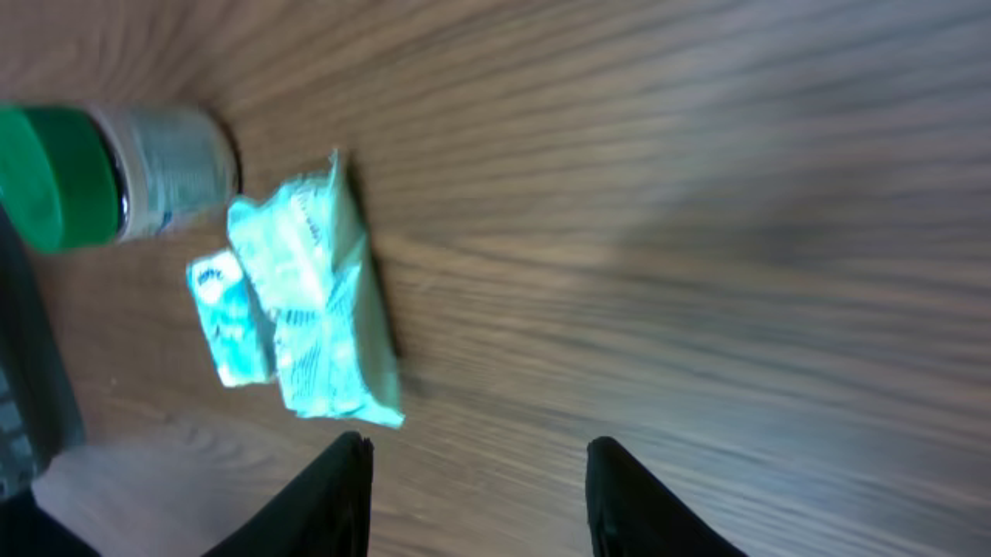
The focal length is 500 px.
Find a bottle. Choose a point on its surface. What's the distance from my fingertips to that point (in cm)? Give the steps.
Where the fingertips would meet: at (490, 460), depth ≈ 9.5 cm
Bottle: at (115, 172), depth ≈ 22.4 cm
Forward = object depth - fingertip depth = 22.4 - 9.5 = 12.9 cm
Right of the fingertips ≈ -16.9 cm
Down from the fingertips ≈ -8.2 cm
Straight-line distance = √(forward² + right² + down²) = √(12.9² + (-16.9)² + (-8.2)²) = 22.8 cm
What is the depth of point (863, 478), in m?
0.160
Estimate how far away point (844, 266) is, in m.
0.148
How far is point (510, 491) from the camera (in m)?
0.239
